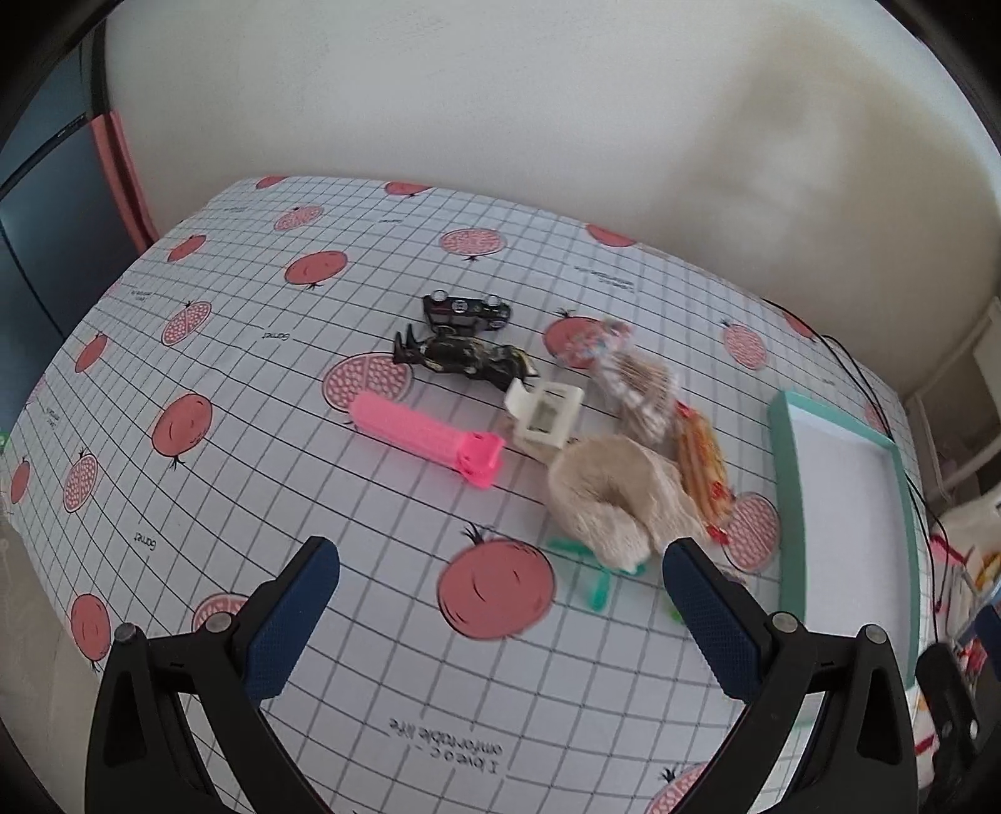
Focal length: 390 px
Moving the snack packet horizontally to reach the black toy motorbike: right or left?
Left.

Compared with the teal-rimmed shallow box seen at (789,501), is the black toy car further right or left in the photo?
Left.

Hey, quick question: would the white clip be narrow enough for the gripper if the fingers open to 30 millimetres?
No.

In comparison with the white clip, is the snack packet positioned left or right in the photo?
Right.

